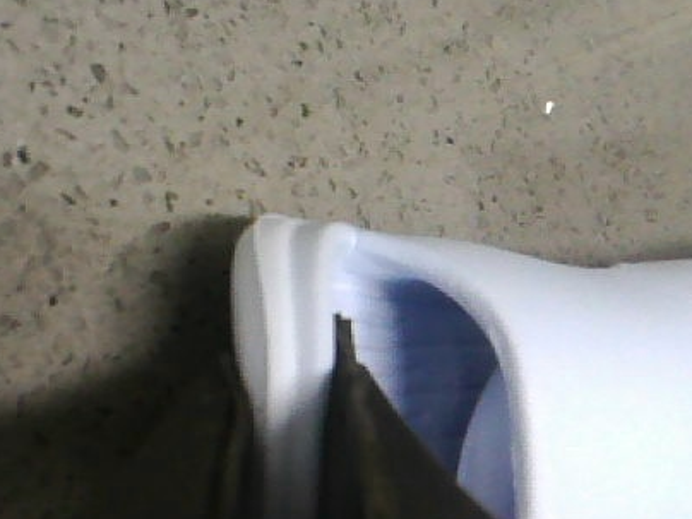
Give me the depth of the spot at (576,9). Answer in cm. Maybe 27.1cm.
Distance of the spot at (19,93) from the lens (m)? The spot at (19,93) sits about 0.120m away.
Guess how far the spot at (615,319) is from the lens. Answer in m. Close to 0.174m.
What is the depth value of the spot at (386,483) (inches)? I'd say 3.4in.
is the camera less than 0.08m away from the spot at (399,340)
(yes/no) no
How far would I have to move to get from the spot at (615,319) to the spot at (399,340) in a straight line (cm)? roughly 4.7cm
